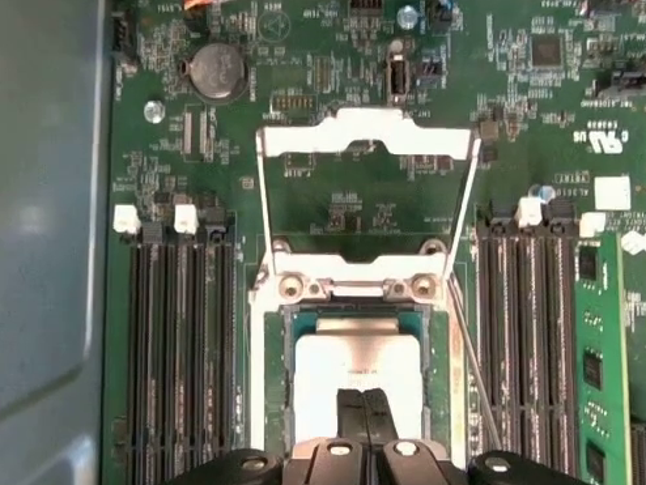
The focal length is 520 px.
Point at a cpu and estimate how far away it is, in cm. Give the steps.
Position in the image: (352, 362)
Opposite edges: (293, 382), (421, 376)
Apparent span = √((421 − 293)² + (382 − 376)²) = 128 px
Physical span ≈ 4.3 cm
Distance = focal length × physical span ÷ apparent span = 520 × 4.3 ÷ 128 = 17.5 cm
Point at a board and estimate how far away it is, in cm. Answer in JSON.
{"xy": [539, 132], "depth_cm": 19.0}
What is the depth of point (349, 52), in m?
0.193
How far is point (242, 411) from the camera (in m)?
0.182
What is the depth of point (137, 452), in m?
0.180
